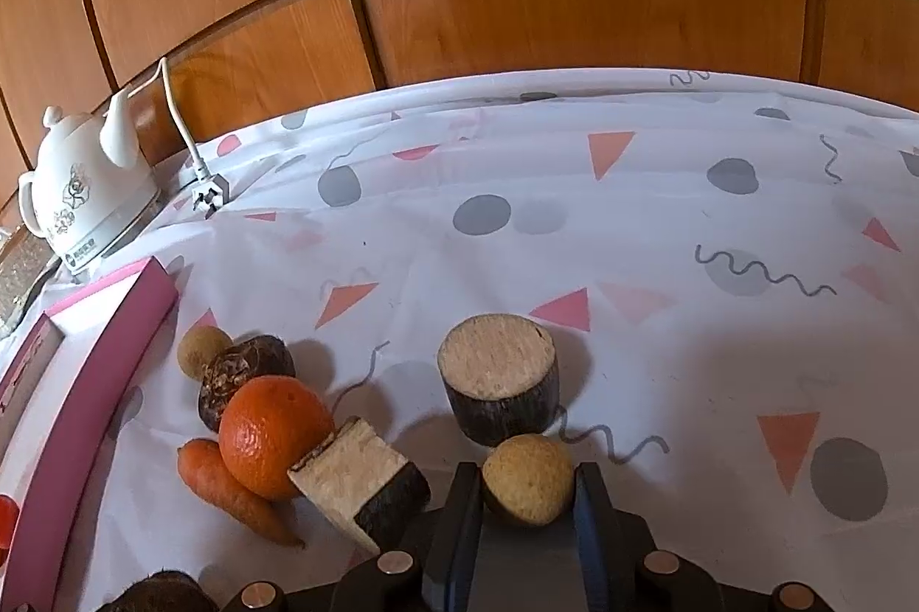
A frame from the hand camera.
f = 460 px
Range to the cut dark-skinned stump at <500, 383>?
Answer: 13 cm.
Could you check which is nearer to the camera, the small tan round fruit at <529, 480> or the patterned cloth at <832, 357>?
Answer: The small tan round fruit.
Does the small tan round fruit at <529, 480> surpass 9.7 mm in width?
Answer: Yes.
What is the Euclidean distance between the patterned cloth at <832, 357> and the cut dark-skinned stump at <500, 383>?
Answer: 12 cm.
